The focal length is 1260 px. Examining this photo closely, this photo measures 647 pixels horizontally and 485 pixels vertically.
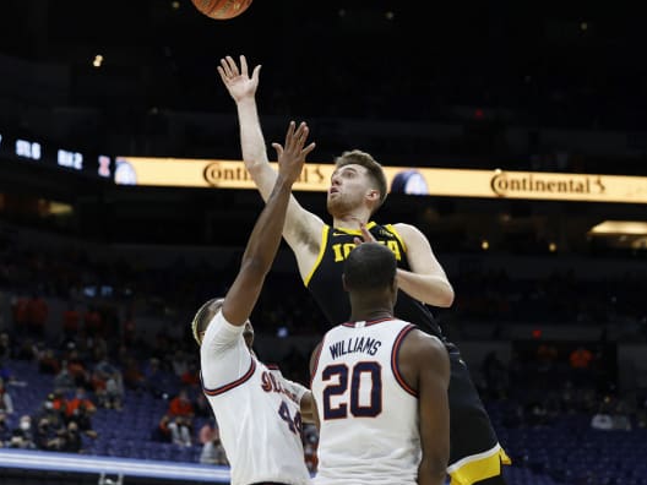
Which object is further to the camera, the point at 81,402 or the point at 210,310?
the point at 81,402

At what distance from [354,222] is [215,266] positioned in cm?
2624

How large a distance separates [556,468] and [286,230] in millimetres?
19155

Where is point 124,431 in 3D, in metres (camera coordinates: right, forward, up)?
(-3.20, 20.23, -3.04)

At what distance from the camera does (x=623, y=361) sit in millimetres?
30246

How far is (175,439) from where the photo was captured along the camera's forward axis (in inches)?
786

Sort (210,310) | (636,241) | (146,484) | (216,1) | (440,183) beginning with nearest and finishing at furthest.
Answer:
(210,310) → (216,1) → (146,484) → (440,183) → (636,241)

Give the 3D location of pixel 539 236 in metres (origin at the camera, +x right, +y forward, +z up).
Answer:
(6.01, 34.93, 0.15)

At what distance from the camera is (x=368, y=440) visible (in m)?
4.47

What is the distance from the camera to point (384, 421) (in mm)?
4453

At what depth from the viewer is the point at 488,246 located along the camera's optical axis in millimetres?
34372

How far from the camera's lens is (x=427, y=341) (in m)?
4.49

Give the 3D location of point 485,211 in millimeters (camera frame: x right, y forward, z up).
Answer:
(4328, 33491, 833)

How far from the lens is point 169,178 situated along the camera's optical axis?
1113 inches

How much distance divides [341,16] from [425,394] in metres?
32.8

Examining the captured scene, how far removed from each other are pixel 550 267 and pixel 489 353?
14.9ft

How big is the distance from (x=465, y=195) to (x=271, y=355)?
19.3 feet

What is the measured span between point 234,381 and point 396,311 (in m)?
0.83

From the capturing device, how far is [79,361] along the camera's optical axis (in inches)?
909

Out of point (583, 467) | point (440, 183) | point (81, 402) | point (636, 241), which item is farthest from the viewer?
point (636, 241)

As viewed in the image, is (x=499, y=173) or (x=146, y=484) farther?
(x=499, y=173)

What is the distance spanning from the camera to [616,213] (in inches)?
1370

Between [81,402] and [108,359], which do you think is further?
[108,359]
